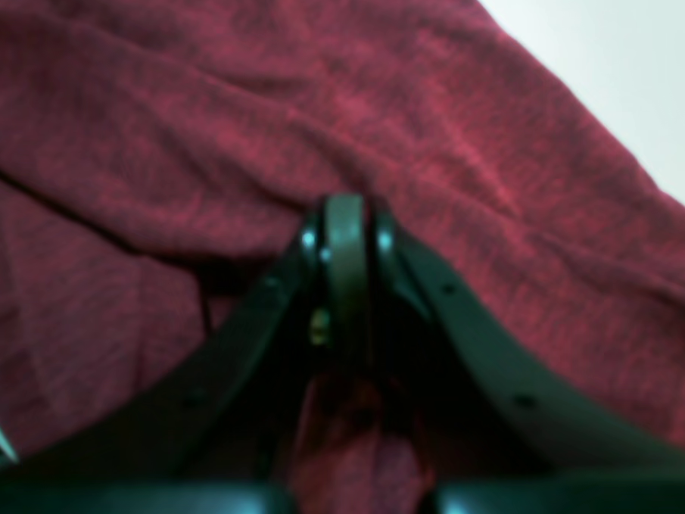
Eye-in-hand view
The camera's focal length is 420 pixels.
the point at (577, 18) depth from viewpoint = 124mm
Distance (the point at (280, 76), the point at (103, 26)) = 58mm
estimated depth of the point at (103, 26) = 133mm
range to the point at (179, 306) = 118mm
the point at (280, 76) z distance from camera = 130mm
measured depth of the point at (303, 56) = 130mm
